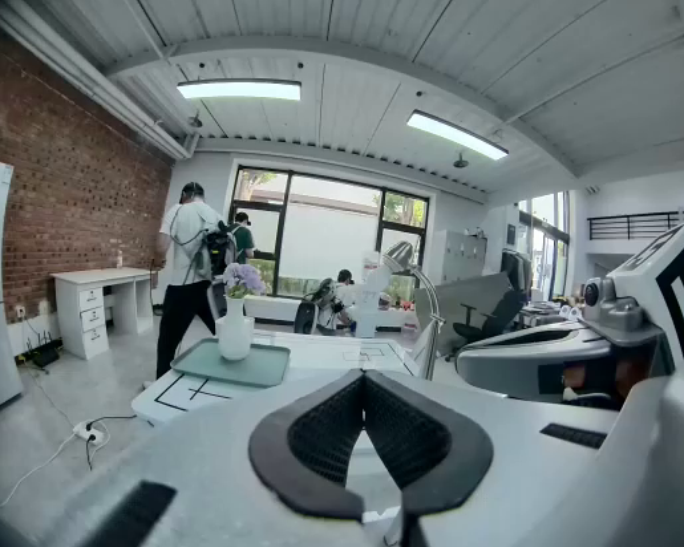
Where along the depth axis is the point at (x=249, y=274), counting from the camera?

Approximately 0.57 m.

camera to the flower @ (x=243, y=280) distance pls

Approximately 0.56 m.

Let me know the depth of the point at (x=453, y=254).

Approximately 2.85 m.

